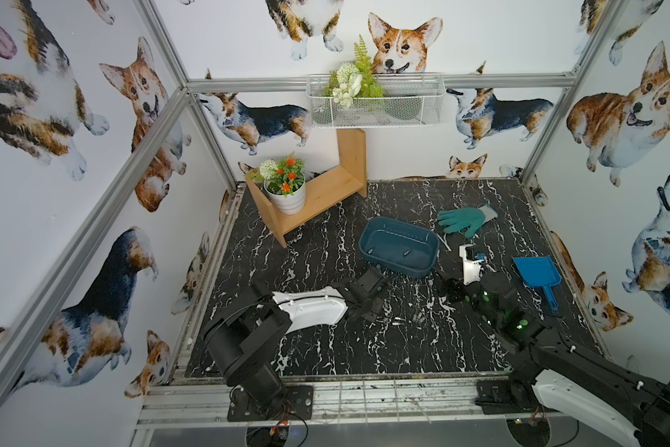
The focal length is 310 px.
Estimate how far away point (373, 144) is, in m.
1.139
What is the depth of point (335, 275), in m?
0.980
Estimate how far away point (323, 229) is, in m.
1.098
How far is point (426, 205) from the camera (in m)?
1.169
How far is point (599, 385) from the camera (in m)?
0.492
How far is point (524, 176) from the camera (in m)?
1.255
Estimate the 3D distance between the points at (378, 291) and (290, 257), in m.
0.411
